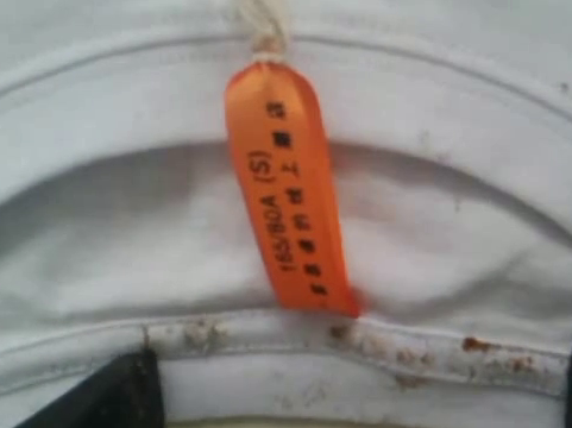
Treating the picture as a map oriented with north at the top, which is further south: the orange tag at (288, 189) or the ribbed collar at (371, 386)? The ribbed collar
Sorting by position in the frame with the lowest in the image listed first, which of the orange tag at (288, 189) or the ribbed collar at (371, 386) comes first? The ribbed collar
